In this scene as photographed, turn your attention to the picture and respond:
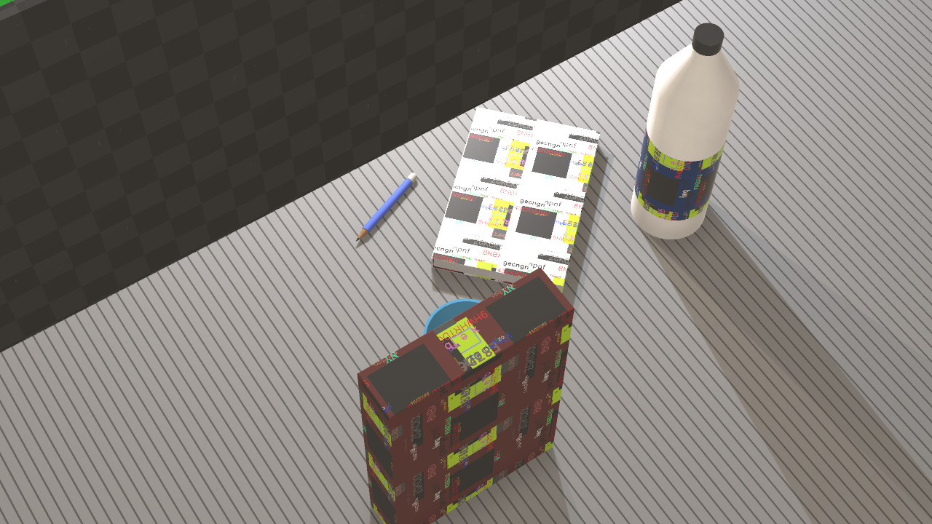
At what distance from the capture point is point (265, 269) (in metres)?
1.68

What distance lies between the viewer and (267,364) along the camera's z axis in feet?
5.29

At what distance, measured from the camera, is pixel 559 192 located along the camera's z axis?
1715 mm

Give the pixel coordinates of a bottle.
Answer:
[684,137]

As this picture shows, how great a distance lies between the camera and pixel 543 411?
1467mm

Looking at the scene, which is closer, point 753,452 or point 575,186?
point 753,452

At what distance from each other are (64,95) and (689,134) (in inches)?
31.12

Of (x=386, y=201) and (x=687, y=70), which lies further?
(x=386, y=201)

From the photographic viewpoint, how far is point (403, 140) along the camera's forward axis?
2348 millimetres

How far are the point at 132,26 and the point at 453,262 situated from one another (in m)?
0.51

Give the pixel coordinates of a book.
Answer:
[516,199]

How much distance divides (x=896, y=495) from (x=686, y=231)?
37.8cm

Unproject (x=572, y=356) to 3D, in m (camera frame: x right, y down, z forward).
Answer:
(0.118, 0.105, 1.623)

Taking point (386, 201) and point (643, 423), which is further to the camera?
point (386, 201)

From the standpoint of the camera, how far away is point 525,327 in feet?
4.28

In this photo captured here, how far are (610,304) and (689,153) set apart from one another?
0.20 metres

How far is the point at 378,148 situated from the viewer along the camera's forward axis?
7.627 feet

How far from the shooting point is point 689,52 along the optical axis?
1487 millimetres

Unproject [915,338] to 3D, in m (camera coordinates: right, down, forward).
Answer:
(0.504, 0.086, 1.642)
